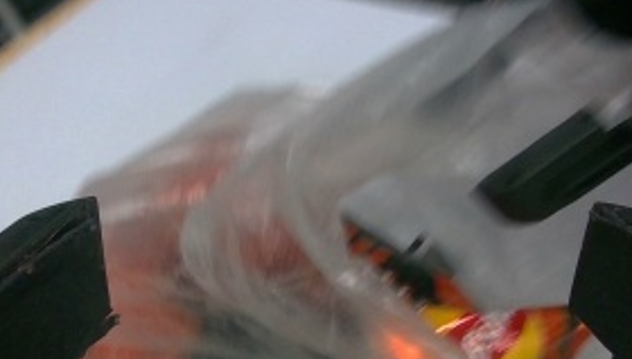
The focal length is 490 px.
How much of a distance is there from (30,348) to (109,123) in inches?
13.15

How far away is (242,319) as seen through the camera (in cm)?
23.9

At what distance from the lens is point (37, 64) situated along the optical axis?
43.4 cm

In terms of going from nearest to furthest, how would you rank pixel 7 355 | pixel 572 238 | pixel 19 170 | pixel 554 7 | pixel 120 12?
pixel 7 355 → pixel 554 7 → pixel 572 238 → pixel 19 170 → pixel 120 12

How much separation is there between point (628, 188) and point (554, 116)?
6.2 centimetres

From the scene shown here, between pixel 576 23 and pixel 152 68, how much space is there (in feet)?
1.07

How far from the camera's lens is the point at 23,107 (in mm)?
395

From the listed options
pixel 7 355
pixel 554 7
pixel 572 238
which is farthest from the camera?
pixel 572 238

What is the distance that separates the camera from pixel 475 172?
289 millimetres

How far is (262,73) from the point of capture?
389 mm

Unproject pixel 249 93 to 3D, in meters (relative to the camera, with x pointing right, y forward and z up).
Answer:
(-0.051, 0.375, 0.065)

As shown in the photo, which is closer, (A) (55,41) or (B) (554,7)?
(B) (554,7)

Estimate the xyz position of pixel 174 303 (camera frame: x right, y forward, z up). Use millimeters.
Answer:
(-74, 251, -65)

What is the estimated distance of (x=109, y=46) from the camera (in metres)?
0.44

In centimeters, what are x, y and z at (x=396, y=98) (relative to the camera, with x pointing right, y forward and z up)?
(3.4, 21.1, 3.4)

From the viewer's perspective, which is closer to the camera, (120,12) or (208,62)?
(208,62)

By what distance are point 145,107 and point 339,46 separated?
16.1cm

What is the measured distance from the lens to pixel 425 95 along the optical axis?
0.669 feet

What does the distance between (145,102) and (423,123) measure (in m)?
0.25

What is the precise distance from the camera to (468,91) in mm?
201

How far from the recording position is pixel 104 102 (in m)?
0.39

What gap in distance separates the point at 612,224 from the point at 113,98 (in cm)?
37.9

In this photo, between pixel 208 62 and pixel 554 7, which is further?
pixel 208 62
